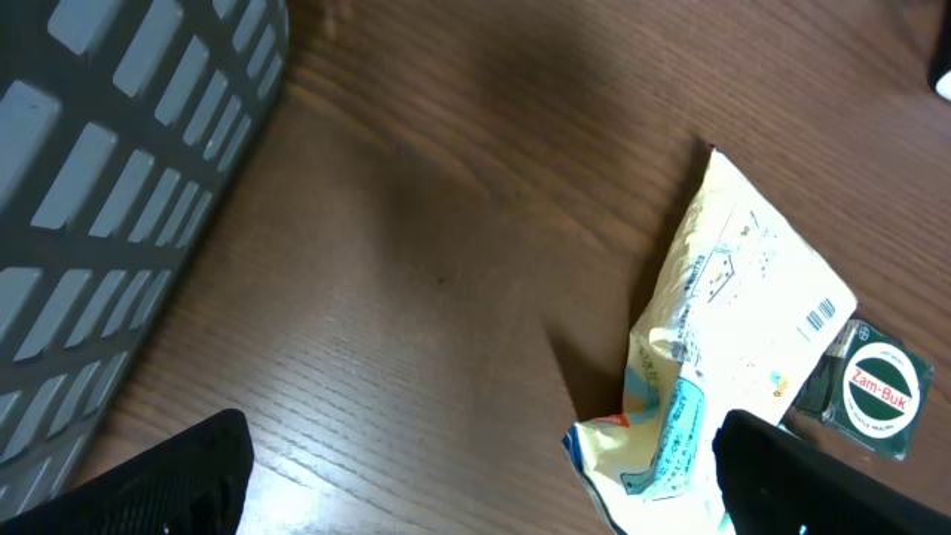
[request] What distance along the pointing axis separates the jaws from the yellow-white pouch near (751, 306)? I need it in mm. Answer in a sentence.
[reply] To be level with the yellow-white pouch near (751, 306), the gripper must still advance 144mm.
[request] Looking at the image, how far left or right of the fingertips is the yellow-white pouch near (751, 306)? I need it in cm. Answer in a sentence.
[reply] Taken left-right from the claw, the yellow-white pouch near (751, 306) is located 14.2cm right.
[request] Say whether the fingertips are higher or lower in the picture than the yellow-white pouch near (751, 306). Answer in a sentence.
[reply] The fingertips are lower in the picture.
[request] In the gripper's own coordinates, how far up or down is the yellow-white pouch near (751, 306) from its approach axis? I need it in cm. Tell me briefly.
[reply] Move the gripper 5.5cm down.
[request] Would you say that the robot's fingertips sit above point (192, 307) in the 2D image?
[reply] No.
